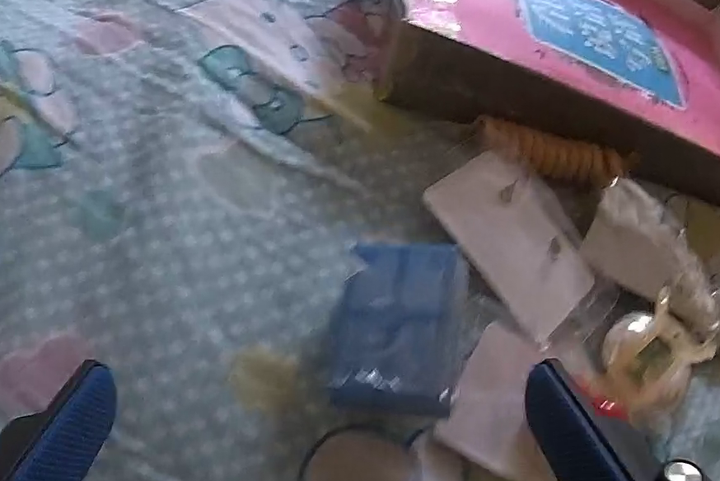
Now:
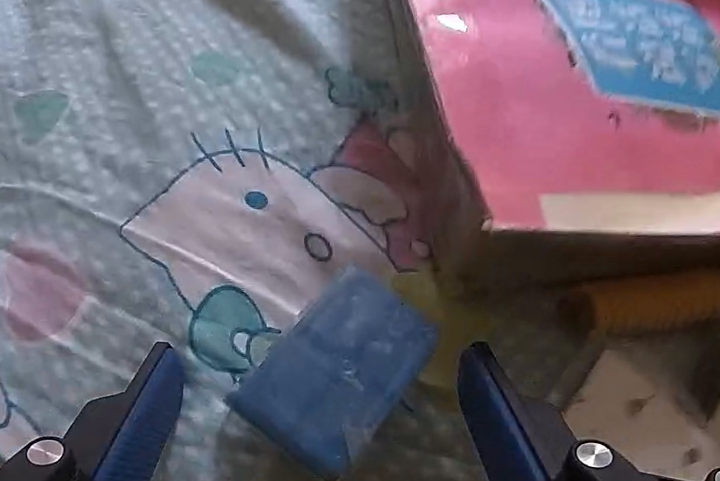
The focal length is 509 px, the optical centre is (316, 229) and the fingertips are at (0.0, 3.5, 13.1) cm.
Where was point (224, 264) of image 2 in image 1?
[236, 37]
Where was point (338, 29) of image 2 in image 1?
out of view
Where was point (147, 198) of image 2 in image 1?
[197, 0]
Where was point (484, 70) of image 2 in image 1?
[447, 1]
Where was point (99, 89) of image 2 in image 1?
out of view
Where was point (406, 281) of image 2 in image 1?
[352, 87]
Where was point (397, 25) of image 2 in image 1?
out of view
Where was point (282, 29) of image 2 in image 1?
out of view
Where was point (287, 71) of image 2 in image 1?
out of view
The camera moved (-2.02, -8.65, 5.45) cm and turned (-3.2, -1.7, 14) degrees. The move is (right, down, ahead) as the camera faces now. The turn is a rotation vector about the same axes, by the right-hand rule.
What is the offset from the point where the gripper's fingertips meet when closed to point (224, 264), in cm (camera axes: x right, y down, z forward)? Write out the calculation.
In image 1: (236, 37)
Lens distortion: small
Without the rotation = (236, 37) rotated by (3.2, 1.7, -14) degrees = (202, 29)
Parallax in y = 29 - 264 = -235 px
Pixels from centre = 29 - 229 = -200 px
Depth = (focal length * move down - pixels from centre * move ahead) / parallax = (509 * (-8.65) - (-200) * 5.45) / (-235) = (-4402.85 - (-1090)) / (-235) = -3312.85 / (-235) = 14.1 cm
Right of the camera = (x - centre x) * depth / focal length = (224 - 316) * 14.1 / 509 = -2.5 cm
Down from the camera = (y - centre y) * depth / focal length = (264 - 229) * 14.1 / 509 = 1.0 cm
From the fingertips = (right, down, depth) - fingertips = (-2.5, 1.0, 14.1) - (0.0, 3.5, 13.1) = (-2.5, -2.5, 1.0) cm
If I closed now, would that point be between the fingertips? no
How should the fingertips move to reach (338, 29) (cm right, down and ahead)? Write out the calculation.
In image 1: out of view, so can't triangulate
Depth ≈ 18.0 cm
Right of the camera ≈ 0.8 cm
Down from the camera ≈ -7.5 cm
From the fingertips = (right, down, depth) - fingertips = (0.8, -7.5, 18.0) - (0.0, 3.5, 13.1) = (0.8, -11.0, 4.9) cm
If I closed now, would that point be between the fingertips? no
